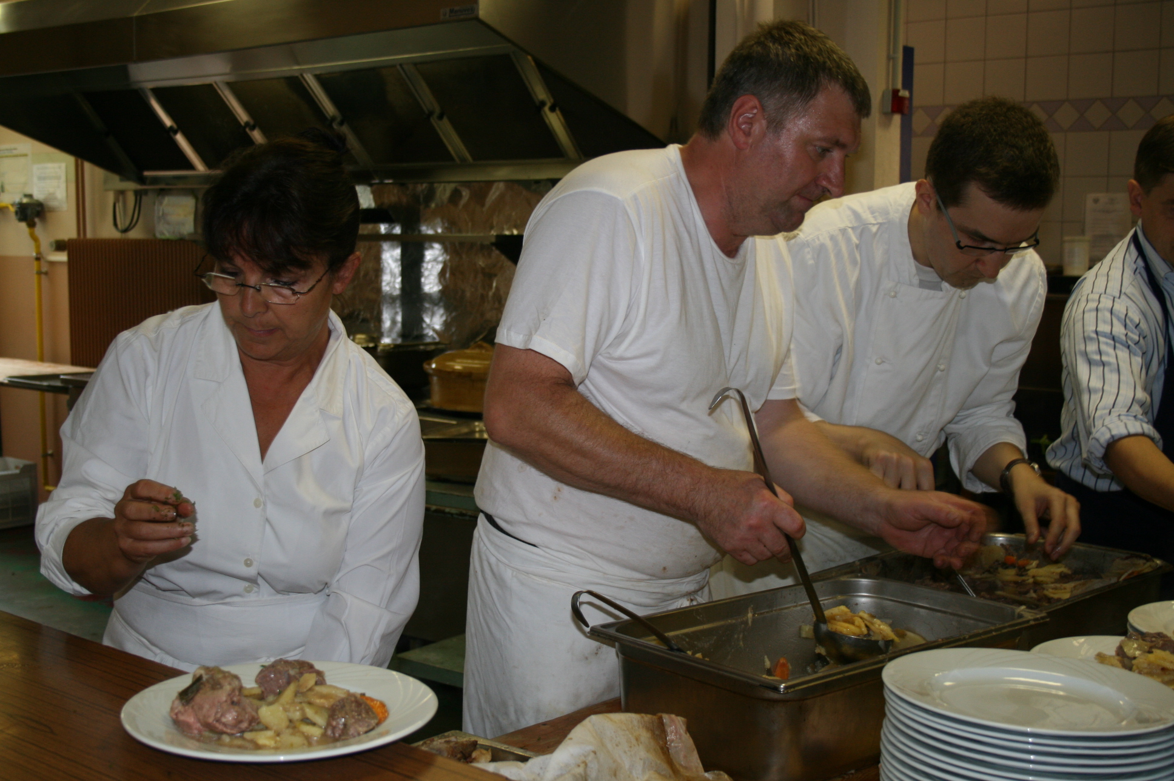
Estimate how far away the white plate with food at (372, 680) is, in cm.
94.7
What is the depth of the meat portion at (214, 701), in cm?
93.9
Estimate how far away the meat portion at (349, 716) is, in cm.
95.0
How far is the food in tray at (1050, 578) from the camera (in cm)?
179.4
